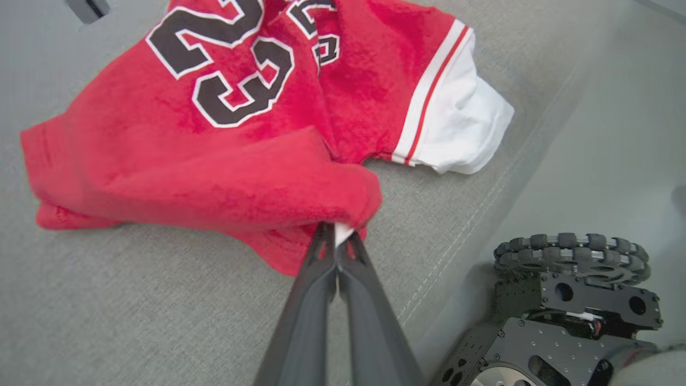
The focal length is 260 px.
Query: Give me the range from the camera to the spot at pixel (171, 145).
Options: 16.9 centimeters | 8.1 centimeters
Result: 16.9 centimeters
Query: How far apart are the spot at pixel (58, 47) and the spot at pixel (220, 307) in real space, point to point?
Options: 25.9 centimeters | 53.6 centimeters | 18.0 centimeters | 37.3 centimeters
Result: 37.3 centimeters
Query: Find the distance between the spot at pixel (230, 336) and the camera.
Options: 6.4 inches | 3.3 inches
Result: 6.4 inches
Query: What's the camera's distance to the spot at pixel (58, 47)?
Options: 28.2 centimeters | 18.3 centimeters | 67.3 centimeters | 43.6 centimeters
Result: 28.2 centimeters
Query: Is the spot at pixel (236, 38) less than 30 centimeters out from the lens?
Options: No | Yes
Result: Yes
